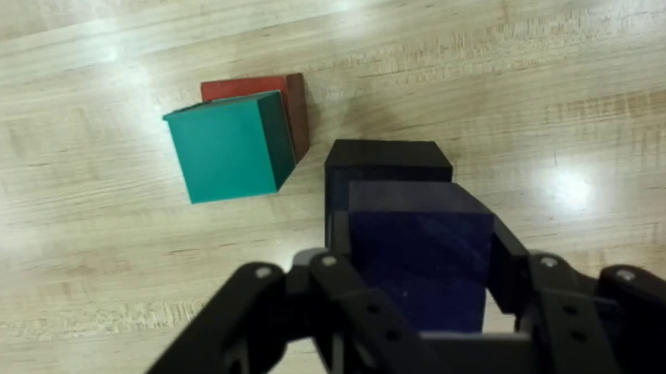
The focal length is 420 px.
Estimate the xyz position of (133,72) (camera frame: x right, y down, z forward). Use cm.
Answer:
(-13.4, -7.7, 28.3)

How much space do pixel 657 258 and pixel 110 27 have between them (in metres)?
0.398

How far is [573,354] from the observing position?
0.256 feet

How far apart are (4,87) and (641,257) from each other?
0.458 m

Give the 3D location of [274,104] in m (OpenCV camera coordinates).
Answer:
(-0.029, -0.042, 0.210)

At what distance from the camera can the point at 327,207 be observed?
21.9 centimetres

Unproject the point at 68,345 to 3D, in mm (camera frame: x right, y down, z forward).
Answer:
(-229, 138, 363)

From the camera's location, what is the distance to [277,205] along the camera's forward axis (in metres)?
0.300

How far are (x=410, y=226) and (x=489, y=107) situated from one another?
150 mm

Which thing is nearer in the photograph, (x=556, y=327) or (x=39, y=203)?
(x=556, y=327)

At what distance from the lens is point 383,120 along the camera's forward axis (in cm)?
27.3

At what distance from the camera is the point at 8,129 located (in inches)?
12.05

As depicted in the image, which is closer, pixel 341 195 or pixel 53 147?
pixel 341 195

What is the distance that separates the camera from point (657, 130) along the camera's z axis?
25.6cm

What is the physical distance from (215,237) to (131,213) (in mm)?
66

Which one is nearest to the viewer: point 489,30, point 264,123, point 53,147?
point 264,123

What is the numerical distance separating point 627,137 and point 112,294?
1.288 feet

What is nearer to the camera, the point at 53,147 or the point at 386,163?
the point at 386,163

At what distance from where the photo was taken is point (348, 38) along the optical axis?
26.0 cm

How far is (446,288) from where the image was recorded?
0.149 meters

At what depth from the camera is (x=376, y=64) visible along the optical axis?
26.3 cm

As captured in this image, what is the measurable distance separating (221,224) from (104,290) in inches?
4.79

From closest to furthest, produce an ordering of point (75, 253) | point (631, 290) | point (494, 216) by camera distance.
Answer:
point (631, 290) < point (494, 216) < point (75, 253)
